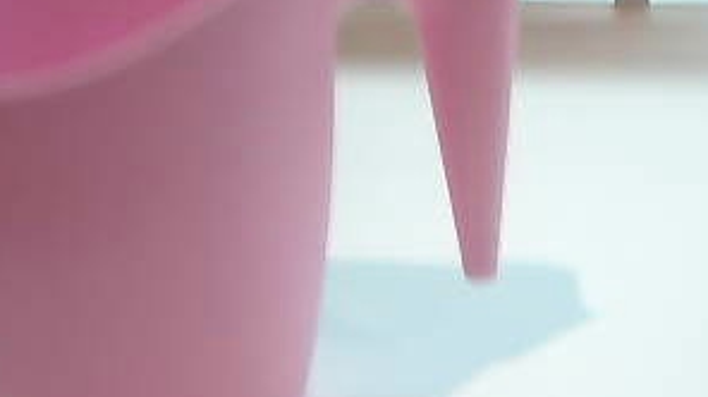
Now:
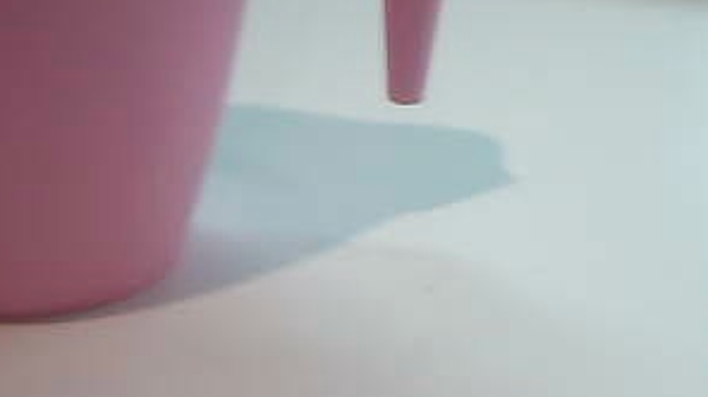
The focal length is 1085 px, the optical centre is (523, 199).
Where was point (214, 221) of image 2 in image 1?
[323, 393]
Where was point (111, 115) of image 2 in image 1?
[225, 354]
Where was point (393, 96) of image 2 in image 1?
[470, 276]
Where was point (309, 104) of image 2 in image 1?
[395, 249]
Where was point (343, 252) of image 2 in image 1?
out of view
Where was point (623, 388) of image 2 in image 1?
out of view
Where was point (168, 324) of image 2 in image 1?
out of view
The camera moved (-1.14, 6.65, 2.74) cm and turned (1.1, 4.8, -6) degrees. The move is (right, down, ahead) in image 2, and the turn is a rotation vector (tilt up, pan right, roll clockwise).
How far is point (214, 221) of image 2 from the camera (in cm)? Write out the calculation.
Match in image 1: (323, 393)
Lens distortion: small
With the camera's turn undone = (323, 393) rotated by (-1.1, -4.8, 6) degrees = (206, 391)
Parallax in y = 391 - 221 = 170 px
Pixels from centre = 391 - 199 = 192 px
Depth = (focal length · move down - pixels from centre · move ahead) / parallax = (1085 · 6.65 - 192 · 2.74) / 170 = (7215.25 - 526.08) / 170 = 6689.17 / 170 = 39.3 cm
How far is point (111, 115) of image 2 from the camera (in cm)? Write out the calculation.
Match in image 1: (225, 354)
Lens distortion: small
With the camera's turn undone = (225, 354) rotated by (-1.1, -4.8, 6) degrees = (108, 342)
Parallax in y = 342 - 115 = 227 px
Pixels from centre = 342 - 199 = 143 px
Depth = (focal length · move down - pixels from centre · move ahead) / parallax = (1085 · 6.65 - 143 · 2.74) / 227 = (7215.25 - 391.82) / 227 = 6823.43 / 227 = 30.1 cm
